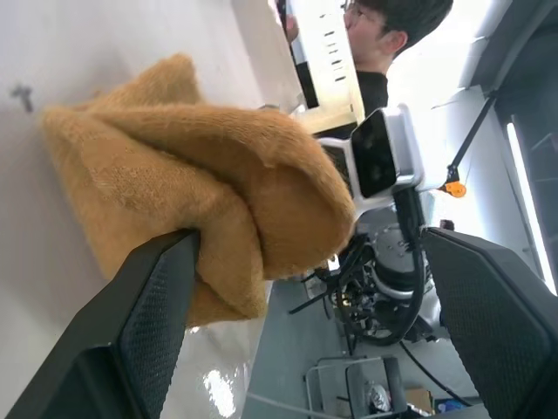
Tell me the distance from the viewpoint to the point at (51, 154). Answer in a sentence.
Along the camera's viewing axis, the point at (51, 154) is 10.9 centimeters out.

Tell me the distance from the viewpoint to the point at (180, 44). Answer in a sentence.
Along the camera's viewing axis, the point at (180, 44) is 22.1 centimeters out.

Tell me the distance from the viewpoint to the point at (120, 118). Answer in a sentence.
Along the camera's viewing axis, the point at (120, 118) is 10.1 centimeters out.

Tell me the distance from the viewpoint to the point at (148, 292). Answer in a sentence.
Along the camera's viewing axis, the point at (148, 292) is 6.6 centimeters out.

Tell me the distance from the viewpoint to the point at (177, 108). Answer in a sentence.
Along the camera's viewing axis, the point at (177, 108) is 9.7 centimeters out.

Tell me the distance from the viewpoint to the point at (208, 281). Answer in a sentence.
Along the camera's viewing axis, the point at (208, 281) is 11.0 centimeters out.

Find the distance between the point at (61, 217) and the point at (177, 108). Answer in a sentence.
The straight-line distance between the point at (61, 217) and the point at (177, 108) is 5.2 centimeters.

